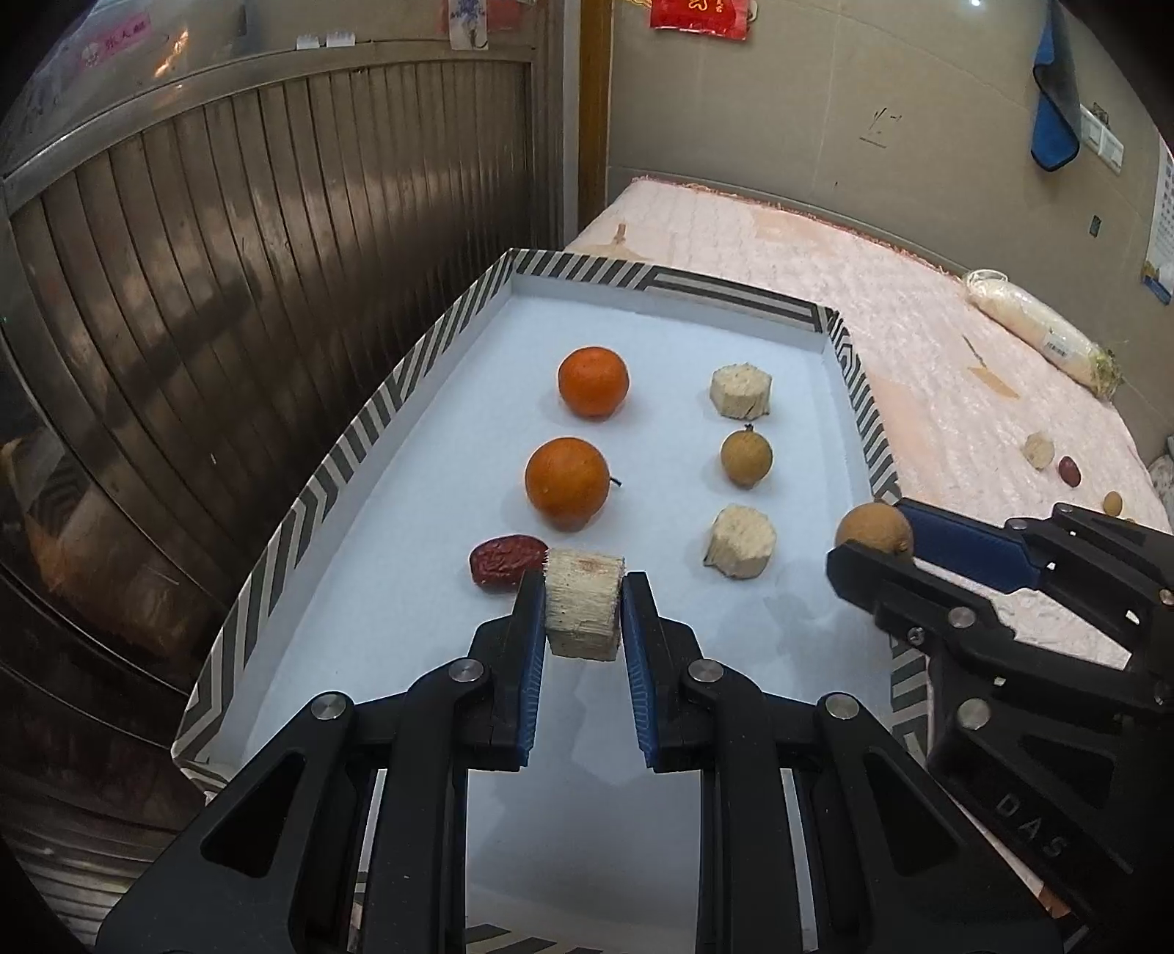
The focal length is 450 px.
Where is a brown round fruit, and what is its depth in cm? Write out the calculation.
Location: (569, 481)
Edges: (535, 451), (599, 508)
Size in the image = sqrt((599 - 535)^2 + (508 - 451)^2) = 86 px
Actual size: about 3.1 cm
Distance = focal length * actual size / size in the image = 450 * 3.1 / 86 = 16.2 cm
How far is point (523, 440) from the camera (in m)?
0.207
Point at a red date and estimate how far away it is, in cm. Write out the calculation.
Location: (499, 561)
Edges: (508, 536), (508, 588)
Size in the image = 588 - 536 = 52 px
Actual size: about 1.8 cm
Distance = focal length * actual size / size in the image = 450 * 1.8 / 52 = 15.6 cm
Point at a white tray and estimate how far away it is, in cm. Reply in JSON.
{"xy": [360, 594], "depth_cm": 15.4}
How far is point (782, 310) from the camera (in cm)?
25.4
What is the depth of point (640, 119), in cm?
59.6
